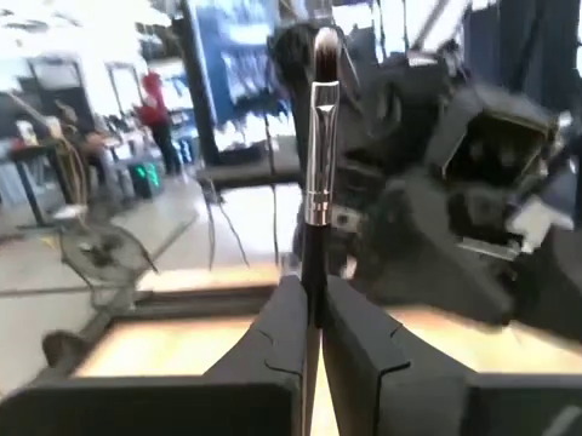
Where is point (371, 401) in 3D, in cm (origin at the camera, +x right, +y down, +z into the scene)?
(1.3, 3.0, 6.3)

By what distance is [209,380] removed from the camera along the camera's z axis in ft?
0.112

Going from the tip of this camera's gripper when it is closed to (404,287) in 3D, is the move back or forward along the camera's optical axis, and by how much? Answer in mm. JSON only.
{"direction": "forward", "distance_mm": 74}

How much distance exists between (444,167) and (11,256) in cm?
433.0

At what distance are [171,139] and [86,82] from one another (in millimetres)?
1162

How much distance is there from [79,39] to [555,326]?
527.9 centimetres

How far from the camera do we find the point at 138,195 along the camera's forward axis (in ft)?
14.493

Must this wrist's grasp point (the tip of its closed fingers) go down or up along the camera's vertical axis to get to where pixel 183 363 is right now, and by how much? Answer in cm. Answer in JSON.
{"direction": "down", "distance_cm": 18.1}

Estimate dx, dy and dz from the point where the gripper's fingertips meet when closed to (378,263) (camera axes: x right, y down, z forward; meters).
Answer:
(0.038, 0.002, 0.087)

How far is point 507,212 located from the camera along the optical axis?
226 mm

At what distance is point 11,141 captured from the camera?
3.799 metres

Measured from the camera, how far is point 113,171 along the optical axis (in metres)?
4.268

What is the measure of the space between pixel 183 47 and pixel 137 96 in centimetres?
400.0

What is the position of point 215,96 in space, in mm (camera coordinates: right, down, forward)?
(-191, -306, 983)

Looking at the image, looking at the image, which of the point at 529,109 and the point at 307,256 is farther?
the point at 529,109

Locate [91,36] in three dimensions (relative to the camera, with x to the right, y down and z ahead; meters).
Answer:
(-2.270, -2.062, 4.358)

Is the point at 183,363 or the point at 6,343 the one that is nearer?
the point at 183,363

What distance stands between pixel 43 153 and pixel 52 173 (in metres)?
0.251

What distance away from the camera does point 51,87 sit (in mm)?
4351

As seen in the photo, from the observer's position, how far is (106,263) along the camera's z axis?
2398 mm

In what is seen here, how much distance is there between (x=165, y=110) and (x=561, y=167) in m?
4.616

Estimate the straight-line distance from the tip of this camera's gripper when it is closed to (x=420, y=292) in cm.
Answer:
8.4

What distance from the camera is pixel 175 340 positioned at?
1.907 ft

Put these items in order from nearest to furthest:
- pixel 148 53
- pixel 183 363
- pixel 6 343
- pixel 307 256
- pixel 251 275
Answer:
pixel 307 256 < pixel 183 363 < pixel 251 275 < pixel 6 343 < pixel 148 53

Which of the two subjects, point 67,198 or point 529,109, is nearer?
point 529,109

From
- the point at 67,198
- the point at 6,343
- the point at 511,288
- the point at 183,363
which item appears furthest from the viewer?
the point at 67,198

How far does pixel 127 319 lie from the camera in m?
0.654
